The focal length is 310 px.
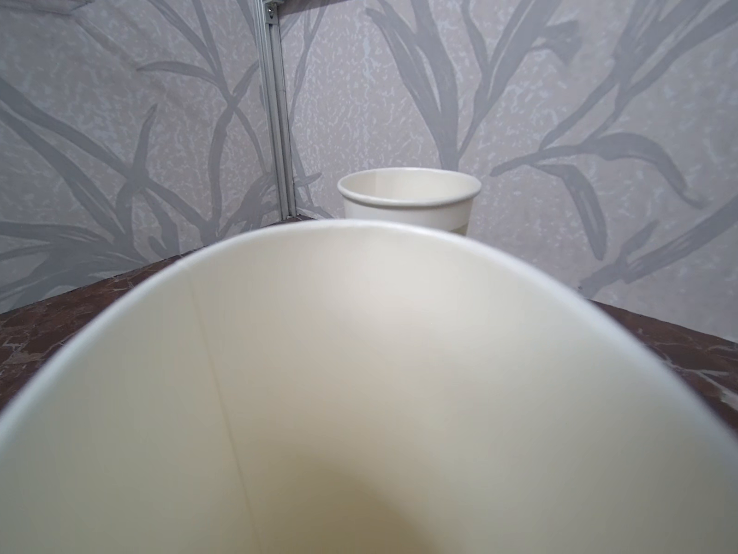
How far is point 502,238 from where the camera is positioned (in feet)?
1.585

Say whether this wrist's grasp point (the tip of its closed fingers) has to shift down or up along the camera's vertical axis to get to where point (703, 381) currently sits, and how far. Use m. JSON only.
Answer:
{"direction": "down", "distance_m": 0.035}

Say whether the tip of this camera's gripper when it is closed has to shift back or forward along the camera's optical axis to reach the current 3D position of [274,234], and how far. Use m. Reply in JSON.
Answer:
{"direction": "back", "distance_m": 0.017}

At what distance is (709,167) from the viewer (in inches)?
13.47

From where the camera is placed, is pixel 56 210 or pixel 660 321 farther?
pixel 56 210

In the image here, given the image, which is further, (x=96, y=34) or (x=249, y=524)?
(x=96, y=34)

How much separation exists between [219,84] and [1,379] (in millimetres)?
528

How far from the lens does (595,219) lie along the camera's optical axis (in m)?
0.410

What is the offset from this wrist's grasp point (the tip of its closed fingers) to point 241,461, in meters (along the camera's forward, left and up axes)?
(-0.015, 0.027, 0.006)

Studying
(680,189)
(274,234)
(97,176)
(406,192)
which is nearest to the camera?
(274,234)

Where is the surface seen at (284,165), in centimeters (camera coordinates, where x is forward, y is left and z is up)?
(69.8, 19.5, 23.6)

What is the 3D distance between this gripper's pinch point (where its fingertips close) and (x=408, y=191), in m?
0.187

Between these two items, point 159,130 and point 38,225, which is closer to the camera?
point 38,225

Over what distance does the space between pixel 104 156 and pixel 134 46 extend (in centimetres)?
16.6

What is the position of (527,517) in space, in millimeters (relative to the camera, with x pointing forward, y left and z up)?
(62, -30, -43)

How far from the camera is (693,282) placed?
14.77 inches

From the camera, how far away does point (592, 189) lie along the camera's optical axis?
0.402 meters

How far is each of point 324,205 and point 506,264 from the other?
25.74 inches

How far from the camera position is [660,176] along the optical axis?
0.365 m

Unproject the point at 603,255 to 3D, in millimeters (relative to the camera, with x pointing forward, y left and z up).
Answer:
(416, -292, 24)

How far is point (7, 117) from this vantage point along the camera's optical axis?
1.220ft

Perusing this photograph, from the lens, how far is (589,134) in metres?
0.387

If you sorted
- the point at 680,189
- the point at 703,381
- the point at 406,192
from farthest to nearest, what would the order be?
the point at 680,189 → the point at 703,381 → the point at 406,192

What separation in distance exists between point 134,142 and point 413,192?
0.511 metres

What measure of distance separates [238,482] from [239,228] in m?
0.668

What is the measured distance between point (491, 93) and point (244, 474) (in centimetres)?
48.8

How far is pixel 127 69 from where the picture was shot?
45.7 cm
